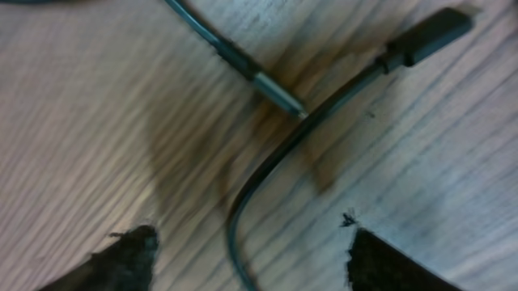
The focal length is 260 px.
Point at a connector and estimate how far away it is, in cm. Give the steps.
Location: (447, 25)
Edge pixels: (416, 25), (432, 52)
Span in the image = √((432 − 416)² + (52 − 25)²) = 31 px
True span ≈ 1.1 cm
Depth = focal length × true span ÷ span in the image = 260 × 1.1 ÷ 31 = 9.2 cm
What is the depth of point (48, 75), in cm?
11.2
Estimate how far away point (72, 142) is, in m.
0.121
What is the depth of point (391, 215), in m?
0.115
